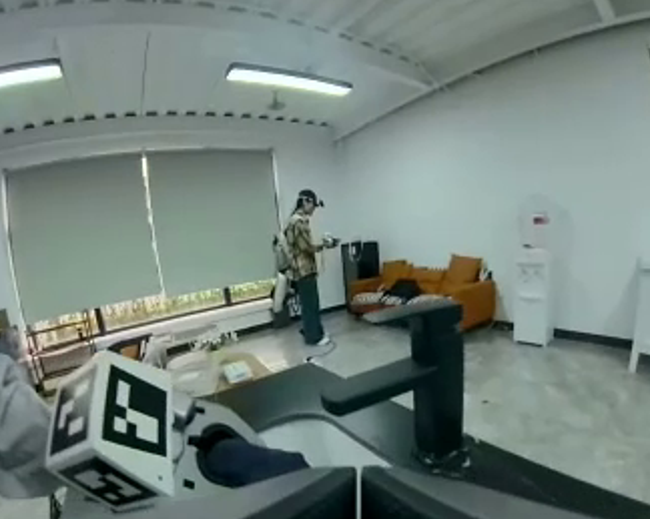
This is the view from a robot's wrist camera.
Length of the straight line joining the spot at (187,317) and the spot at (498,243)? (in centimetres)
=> Straight line: 378.3 centimetres.
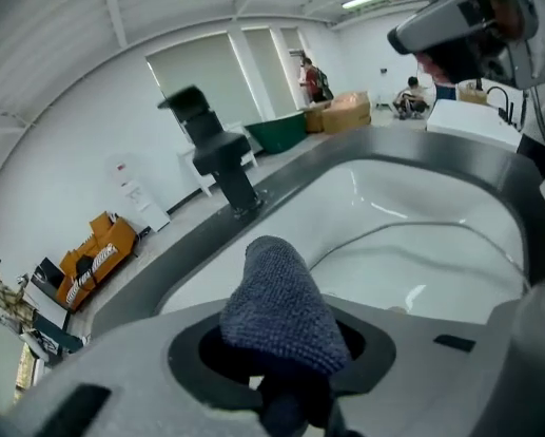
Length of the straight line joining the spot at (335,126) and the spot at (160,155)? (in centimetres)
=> Straight line: 295.8 centimetres.
